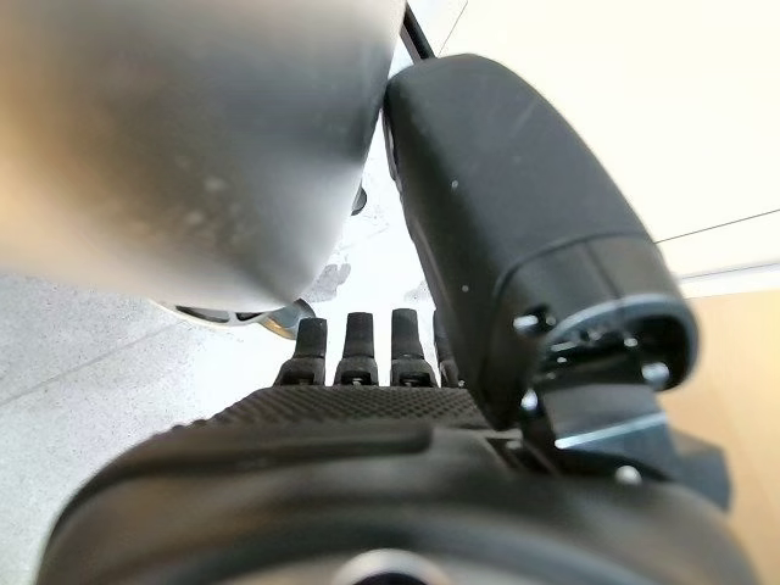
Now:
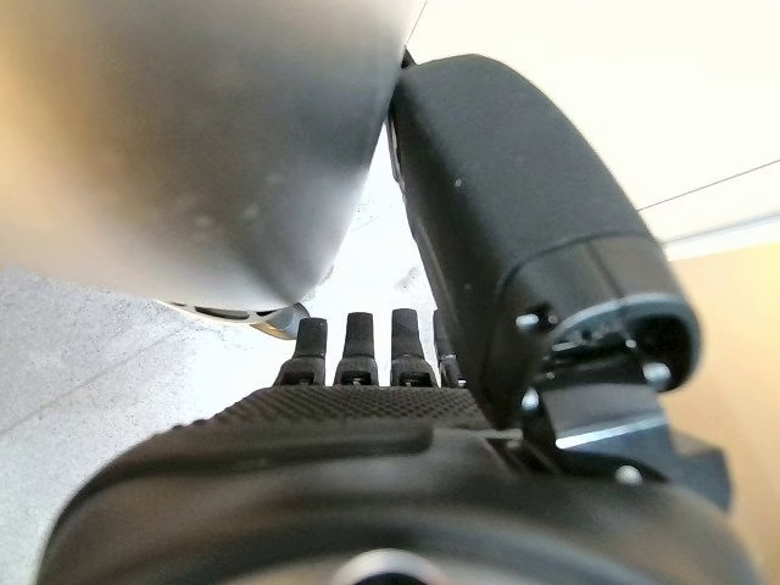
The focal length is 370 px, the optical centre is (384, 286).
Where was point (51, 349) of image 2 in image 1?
[64, 325]
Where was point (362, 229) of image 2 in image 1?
[376, 236]
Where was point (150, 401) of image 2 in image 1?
[151, 386]
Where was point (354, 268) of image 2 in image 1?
[363, 274]
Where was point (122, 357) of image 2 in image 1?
[130, 340]
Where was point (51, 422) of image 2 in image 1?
[55, 396]
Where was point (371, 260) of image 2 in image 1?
[381, 268]
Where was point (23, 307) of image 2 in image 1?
[43, 282]
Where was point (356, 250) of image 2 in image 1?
[368, 257]
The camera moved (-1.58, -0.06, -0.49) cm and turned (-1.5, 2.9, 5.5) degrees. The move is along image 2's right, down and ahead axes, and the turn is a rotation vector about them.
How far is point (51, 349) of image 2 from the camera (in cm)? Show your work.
In image 1: (64, 325)
Lens distortion: small
Without the rotation = (64, 325) rotated by (1.5, -2.9, -5.5) degrees = (36, 350)
Shift in x = 36 - 51 = -15 px
Pixels from centre = 36 - 384 = -348 px
Depth = (focal length * move right - pixels from centre * move ahead) / shift = (370 * (-1.58) - (-348) * (-0.49)) / (-15) = (-584.6 - 170.52) / (-15) = -755.12 / (-15) = 50.3 cm
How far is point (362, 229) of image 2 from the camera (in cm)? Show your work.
In image 1: (376, 236)
Lens distortion: small
Without the rotation = (376, 236) rotated by (1.5, -2.9, -5.5) degrees = (352, 228)
Shift in x = 352 - 362 = -10 px
Pixels from centre = 352 - 384 = -32 px
Depth = (focal length * move right - pixels from centre * move ahead) / shift = (370 * (-1.58) - (-32) * (-0.49)) / (-10) = (-584.6 - 15.68) / (-10) = -600.28 / (-10) = 60.0 cm
